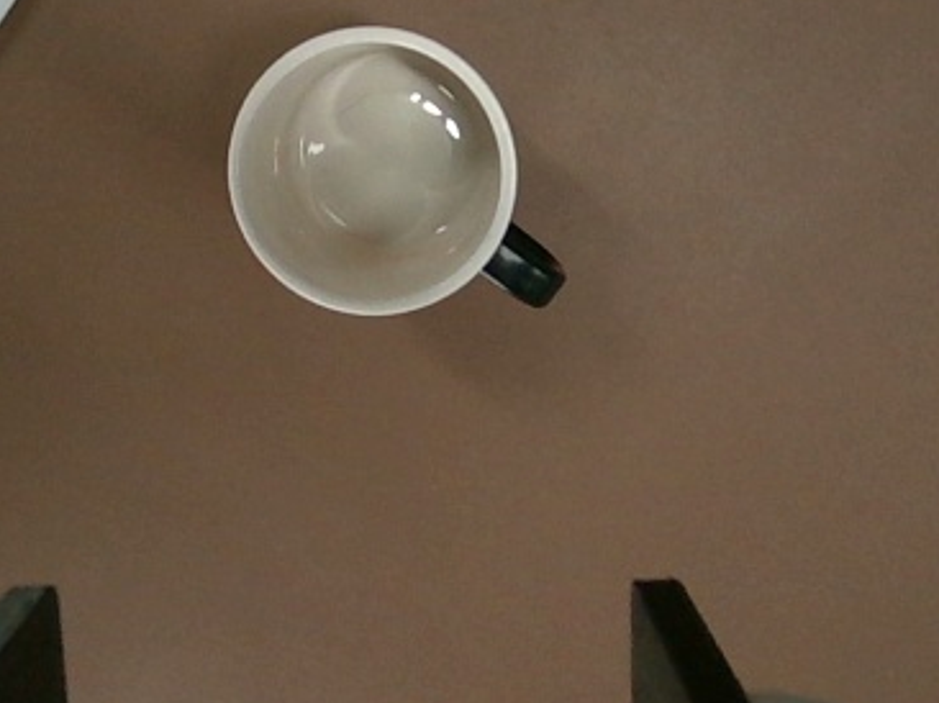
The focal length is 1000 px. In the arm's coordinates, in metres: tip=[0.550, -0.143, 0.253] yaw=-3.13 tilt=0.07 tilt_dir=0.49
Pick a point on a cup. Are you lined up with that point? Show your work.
Cup: at (370, 142)
Spot straight below the gripper: (422, 290)
Offset right in the image ≈ -0.020 m
Offset up in the image ≈ 0.061 m
Image right, in the arm's axes = (cos(yaw), sin(yaw)) = (cos(-3.13), sin(-3.13)) = (-1.000, -0.012)
Image up, in the arm's axes = (-sin(yaw), cos(yaw)) = (0.012, -1.000)
Move = offset right * image right + offset up * image up = -0.020 * (-1.000, -0.012) + 0.061 * (0.012, -1.000) = (0.021, -0.061) m
New position = tip + move = (0.550, -0.143) + (0.021, -0.061) = (0.571, -0.204) m
Distance to move = sqrt(0.021^2 + (-0.061)^2) = 0.065 m
Lined up (within 0.02 m)? 0.065 >= 0.02, so no
